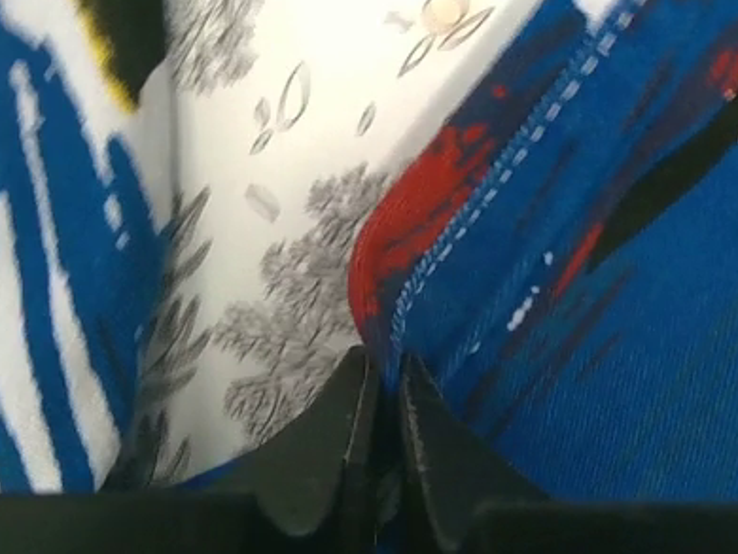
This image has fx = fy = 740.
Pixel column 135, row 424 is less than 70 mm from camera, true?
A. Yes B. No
B
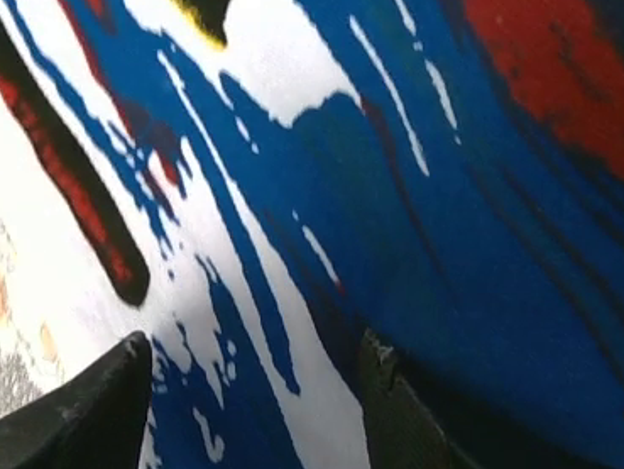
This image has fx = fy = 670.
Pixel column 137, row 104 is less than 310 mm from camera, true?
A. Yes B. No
A
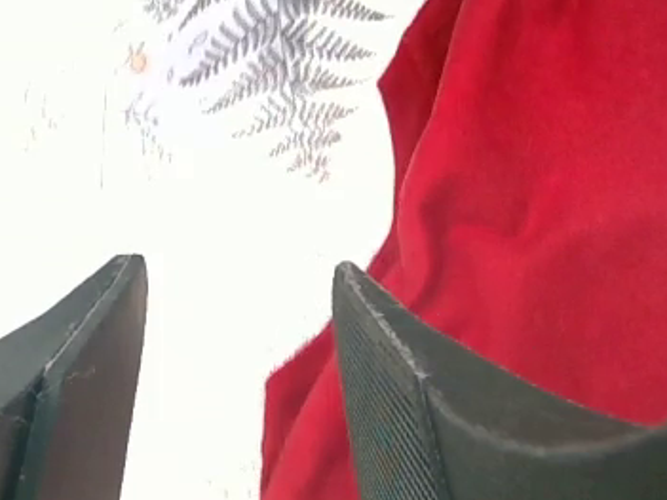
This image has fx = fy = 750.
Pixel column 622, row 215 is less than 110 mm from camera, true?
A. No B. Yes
A
